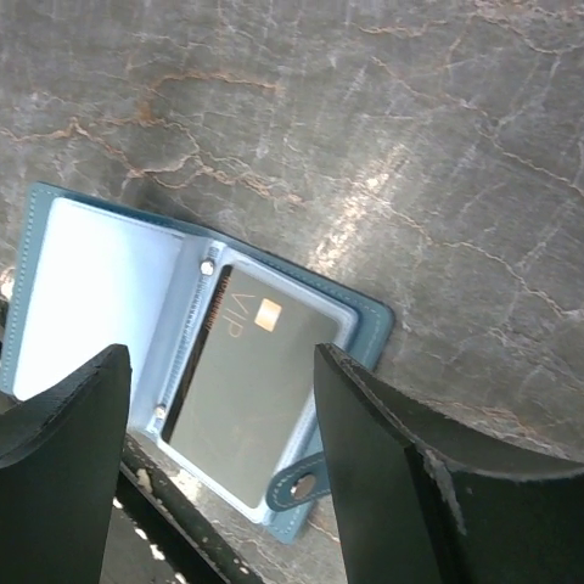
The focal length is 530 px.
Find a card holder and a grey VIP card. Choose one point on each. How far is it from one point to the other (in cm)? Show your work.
Card holder: at (112, 285), depth ~ 21.7 cm
Grey VIP card: at (245, 388), depth ~ 20.8 cm
Difference across the image ~ 6.8 cm
Depth difference = 21.7 - 20.8 = 0.9 cm
Distance = sqrt(difference across the image**2 + depth difference**2) = sqrt(6.8**2 + 0.9**2) = 6.9 cm
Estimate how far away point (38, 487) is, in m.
0.076
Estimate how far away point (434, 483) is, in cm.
6.3
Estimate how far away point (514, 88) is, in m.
0.161
